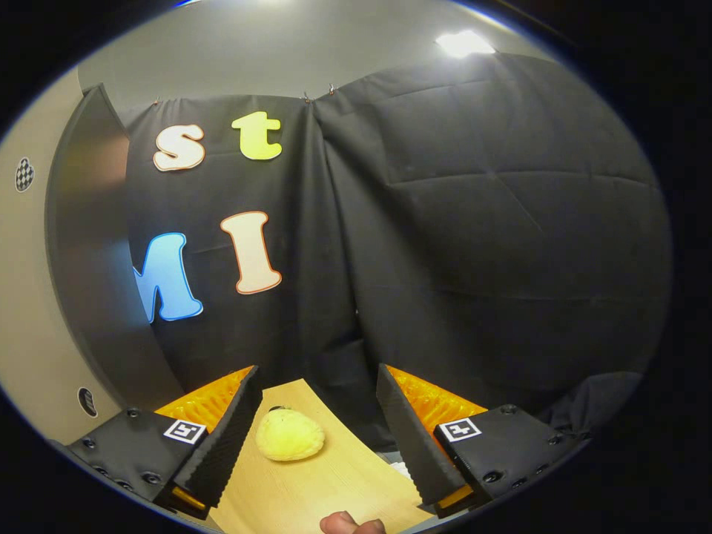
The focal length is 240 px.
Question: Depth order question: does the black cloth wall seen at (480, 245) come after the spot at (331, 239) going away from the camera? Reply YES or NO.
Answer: NO

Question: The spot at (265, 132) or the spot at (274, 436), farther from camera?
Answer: The spot at (265, 132)

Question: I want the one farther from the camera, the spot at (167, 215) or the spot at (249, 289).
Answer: The spot at (249, 289)

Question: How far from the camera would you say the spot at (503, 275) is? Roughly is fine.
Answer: About 0.52 meters

